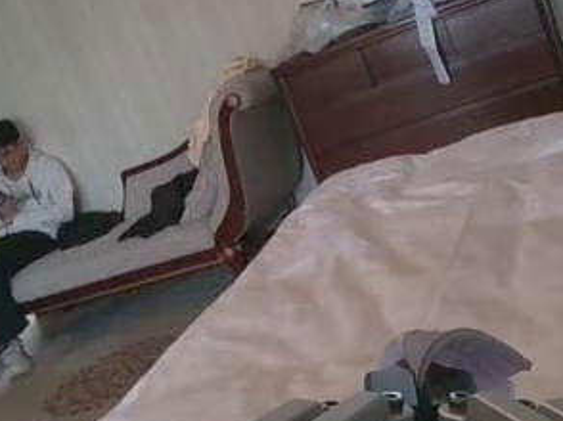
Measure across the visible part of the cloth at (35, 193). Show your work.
Real size ~ 36.0 cm
Edge pixels: (4, 193), (73, 193)
Apparent size = 73 - 4 = 69 px
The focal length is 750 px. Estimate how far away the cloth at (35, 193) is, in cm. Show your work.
Depth = focal length * real size / apparent size = 750 * 36.0 / 69 = 391.3 cm
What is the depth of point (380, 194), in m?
1.46
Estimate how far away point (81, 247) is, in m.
3.72
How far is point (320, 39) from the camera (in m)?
3.16
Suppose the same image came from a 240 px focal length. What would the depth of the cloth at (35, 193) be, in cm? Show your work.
Depth = focal length * real size / apparent size = 240 * 36.0 / 69 = 125.2 cm
